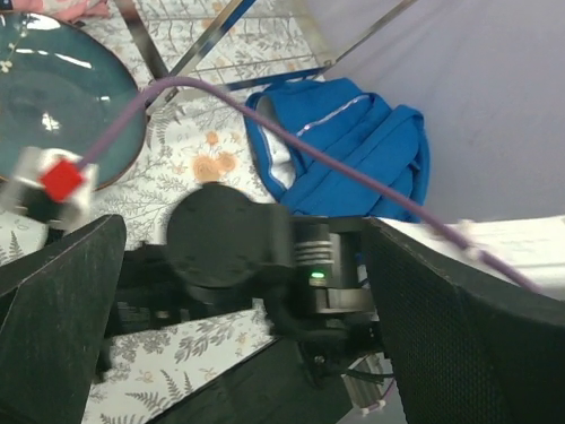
Depth-wise, along the approach, the dark teal plate near <20, 79> lies in front of the fingers by 291 mm.
To center on the dark teal plate near <20, 79>, the arm must translate left.
